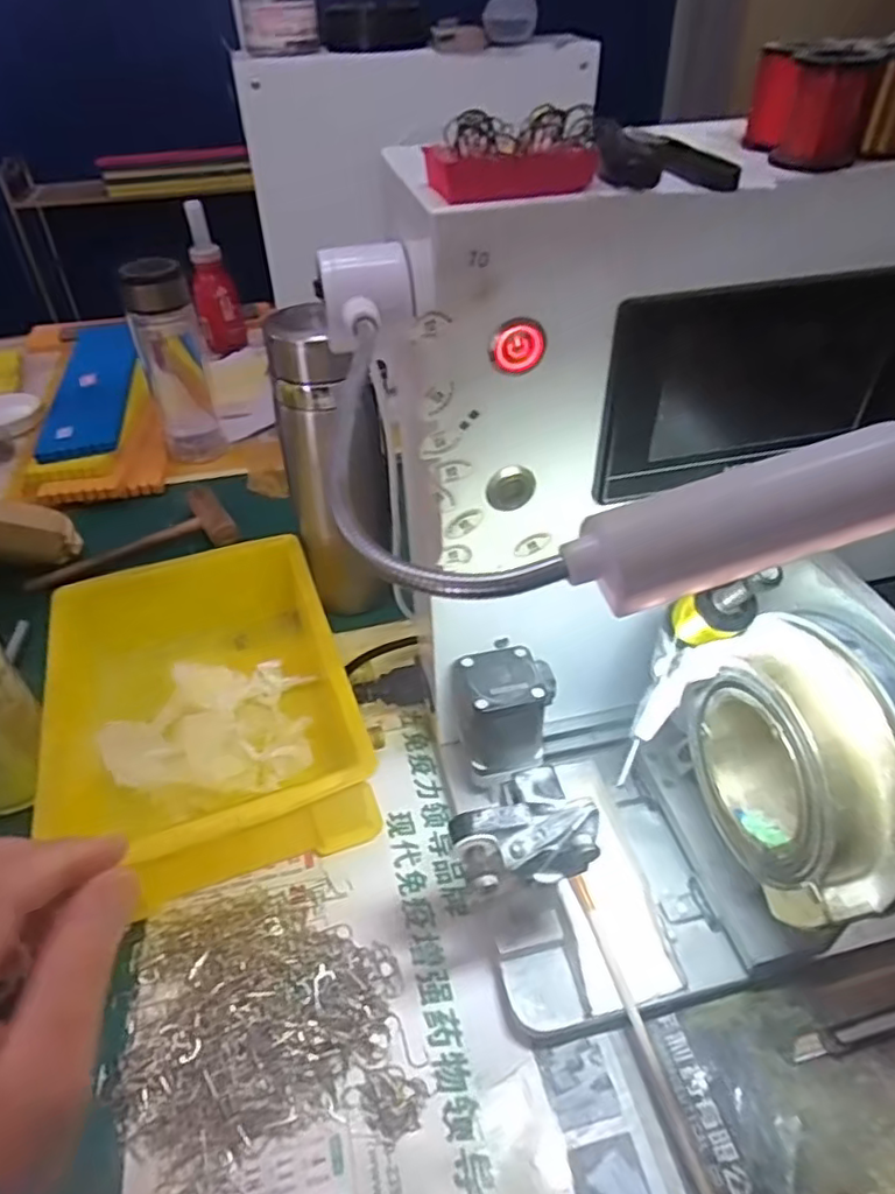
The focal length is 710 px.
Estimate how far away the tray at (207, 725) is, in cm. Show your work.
Edge pixels: (31, 827), (363, 715)
True size ≈ 23.3 cm
Apparent size = sqrt((363 - 31)^2 + (827 - 715)^2) = 350 px
Depth = focal length * true size / apparent size = 710 * 23.3 / 350 = 47.3 cm
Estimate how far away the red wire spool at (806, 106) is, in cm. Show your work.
Edge pixels: (743, 144), (884, 48)
True size ≈ 5.8 cm
Apparent size = sqrt((884 - 743)^2 + (144 - 48)^2) = 171 px
Depth = focal length * true size / apparent size = 710 * 5.8 / 171 = 24.1 cm
